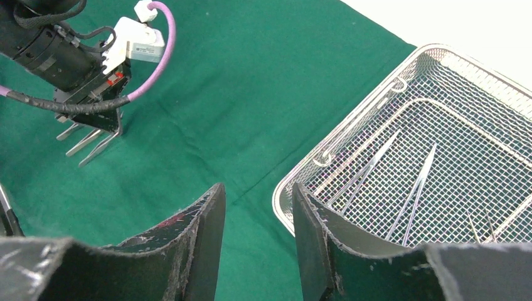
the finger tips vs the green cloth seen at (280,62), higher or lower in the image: lower
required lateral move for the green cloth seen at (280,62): right
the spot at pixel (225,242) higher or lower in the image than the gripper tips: lower
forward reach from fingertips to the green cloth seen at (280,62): 10.8 in
